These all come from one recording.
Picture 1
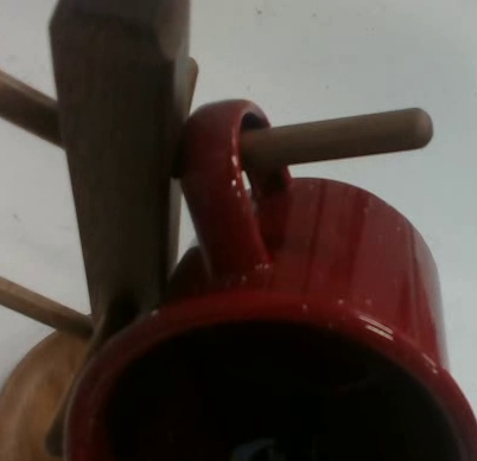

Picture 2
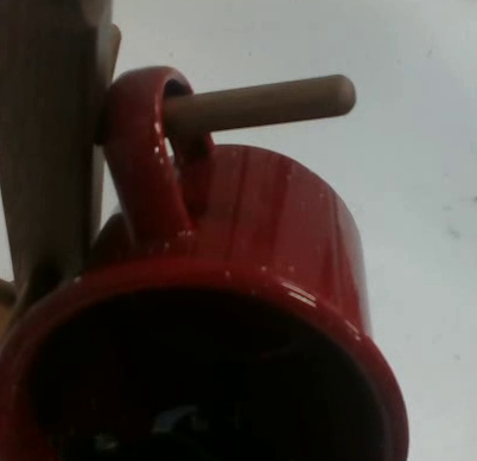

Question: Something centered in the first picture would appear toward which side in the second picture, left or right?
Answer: left

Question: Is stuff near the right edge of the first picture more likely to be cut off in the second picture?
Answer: no

